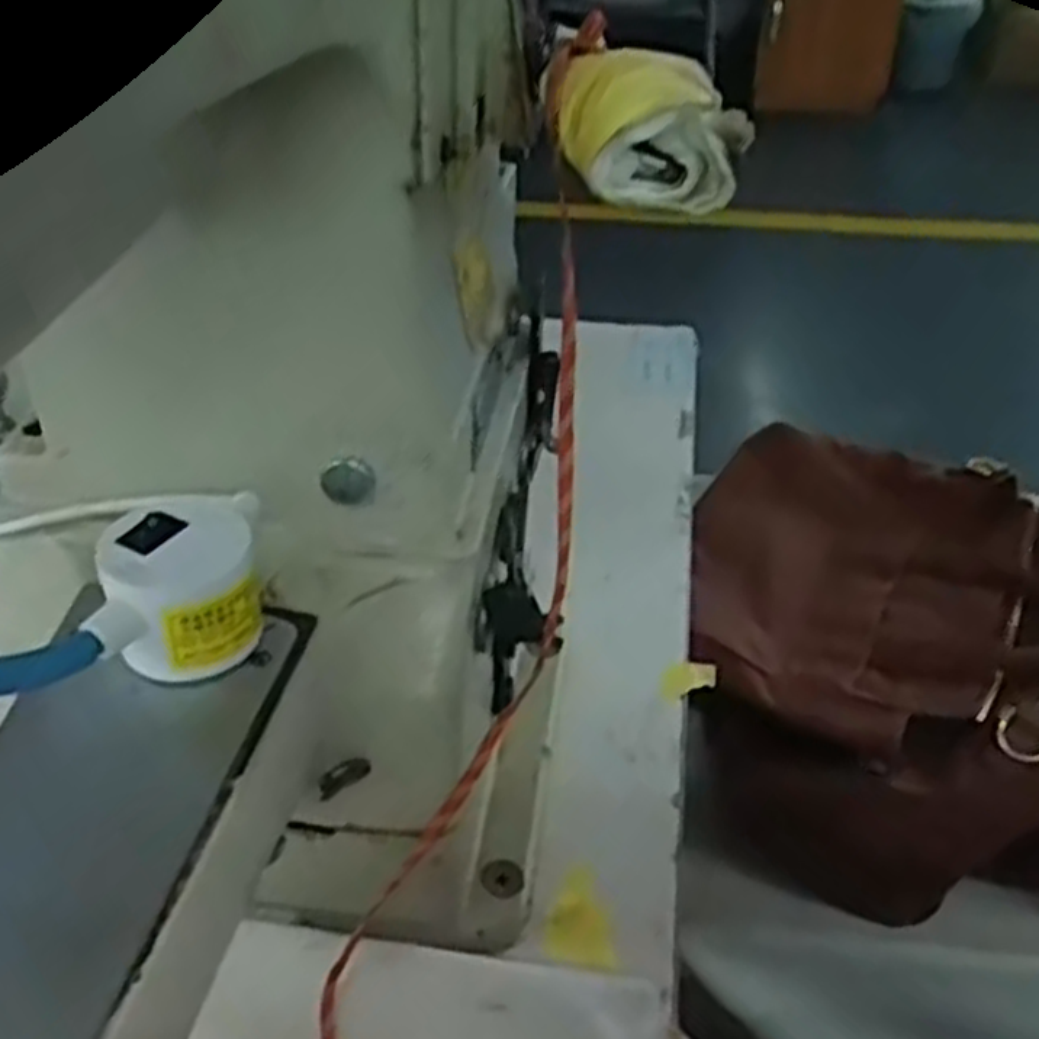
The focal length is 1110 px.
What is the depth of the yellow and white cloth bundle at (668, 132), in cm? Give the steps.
Edges: (557, 132), (755, 132)
Actual size ~ 4.4 cm
Size in pixels = 755 - 557 = 198 px
Depth = focal length * actual size / size in pixels = 1110 * 4.4 / 198 = 24.7 cm
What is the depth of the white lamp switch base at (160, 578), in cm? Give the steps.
Edges: (170, 497), (170, 683)
Actual size ~ 4.6 cm
Size in pixels = 683 - 497 = 186 px
Depth = focal length * actual size / size in pixels = 1110 * 4.6 / 186 = 27.5 cm
